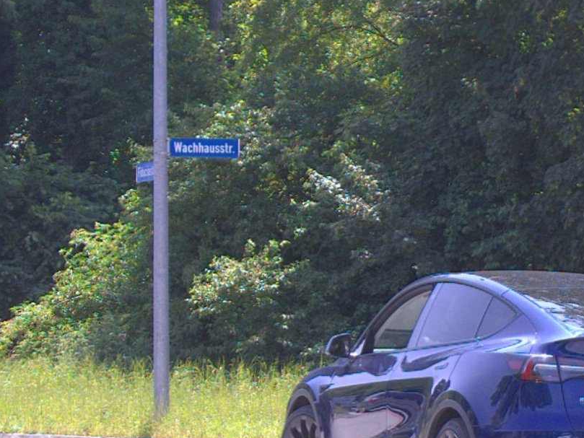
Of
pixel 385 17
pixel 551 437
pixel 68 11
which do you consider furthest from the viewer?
pixel 68 11

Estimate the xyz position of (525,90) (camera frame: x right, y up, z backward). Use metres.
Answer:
(3.43, 1.87, -36.29)

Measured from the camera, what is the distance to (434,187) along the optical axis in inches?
1470

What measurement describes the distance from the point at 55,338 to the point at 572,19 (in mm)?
10320

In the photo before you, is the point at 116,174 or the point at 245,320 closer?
the point at 245,320

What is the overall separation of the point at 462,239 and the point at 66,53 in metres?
20.1

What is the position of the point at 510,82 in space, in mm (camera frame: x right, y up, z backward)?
(3220, 2000, -36611)

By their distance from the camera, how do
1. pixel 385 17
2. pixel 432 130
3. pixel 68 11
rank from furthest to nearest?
1. pixel 68 11
2. pixel 385 17
3. pixel 432 130

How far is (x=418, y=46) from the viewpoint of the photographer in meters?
43.2

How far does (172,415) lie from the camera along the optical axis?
25.3 m

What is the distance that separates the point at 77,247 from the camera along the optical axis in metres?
48.9

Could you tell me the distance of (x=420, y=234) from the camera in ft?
116

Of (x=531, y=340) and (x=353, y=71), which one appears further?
(x=353, y=71)

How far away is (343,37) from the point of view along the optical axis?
4389cm

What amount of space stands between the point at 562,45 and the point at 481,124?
6.88 ft

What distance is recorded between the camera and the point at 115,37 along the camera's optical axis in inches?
2137

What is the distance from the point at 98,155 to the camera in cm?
5627

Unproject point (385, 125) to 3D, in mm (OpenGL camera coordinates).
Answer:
(1438, 1428, -37858)

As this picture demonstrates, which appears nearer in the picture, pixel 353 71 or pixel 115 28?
pixel 353 71

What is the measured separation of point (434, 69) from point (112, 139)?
19.0 meters

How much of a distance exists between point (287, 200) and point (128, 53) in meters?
15.2

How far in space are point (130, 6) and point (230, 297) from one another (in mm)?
18023

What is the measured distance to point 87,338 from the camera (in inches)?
1538
